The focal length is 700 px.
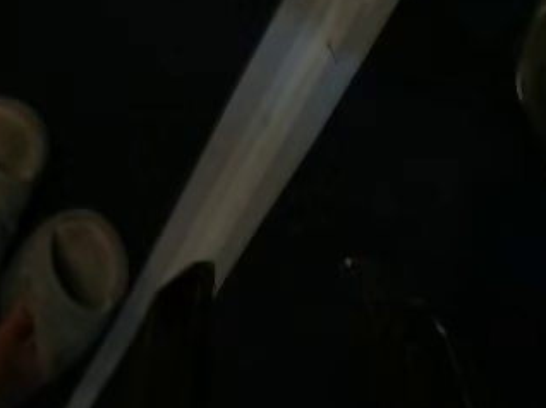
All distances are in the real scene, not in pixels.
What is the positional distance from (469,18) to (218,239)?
0.260 metres

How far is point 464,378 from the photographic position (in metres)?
0.080

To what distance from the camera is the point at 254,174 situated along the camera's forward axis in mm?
566

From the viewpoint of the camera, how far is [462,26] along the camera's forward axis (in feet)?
1.634

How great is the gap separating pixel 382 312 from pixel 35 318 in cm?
55.7

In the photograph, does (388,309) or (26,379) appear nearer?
(388,309)

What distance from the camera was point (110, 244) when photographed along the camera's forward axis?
2.036 feet

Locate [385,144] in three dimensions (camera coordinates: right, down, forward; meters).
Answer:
(0.085, -0.045, 0.537)

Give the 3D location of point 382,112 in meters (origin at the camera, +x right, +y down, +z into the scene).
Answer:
(0.082, -0.069, 0.533)

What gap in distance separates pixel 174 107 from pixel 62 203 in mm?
135

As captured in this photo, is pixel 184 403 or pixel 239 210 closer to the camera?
pixel 184 403

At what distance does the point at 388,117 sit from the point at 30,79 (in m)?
0.301

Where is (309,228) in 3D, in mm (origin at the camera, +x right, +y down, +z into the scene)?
(29, 20, 566)

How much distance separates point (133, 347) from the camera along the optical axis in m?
0.083

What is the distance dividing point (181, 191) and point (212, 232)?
0.142ft

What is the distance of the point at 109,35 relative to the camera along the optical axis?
567 mm

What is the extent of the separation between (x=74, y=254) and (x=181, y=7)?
0.233 metres

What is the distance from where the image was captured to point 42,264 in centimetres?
60.1

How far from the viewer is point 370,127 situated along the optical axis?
0.537 meters

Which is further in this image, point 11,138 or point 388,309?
point 11,138

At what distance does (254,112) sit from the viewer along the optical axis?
55.4cm
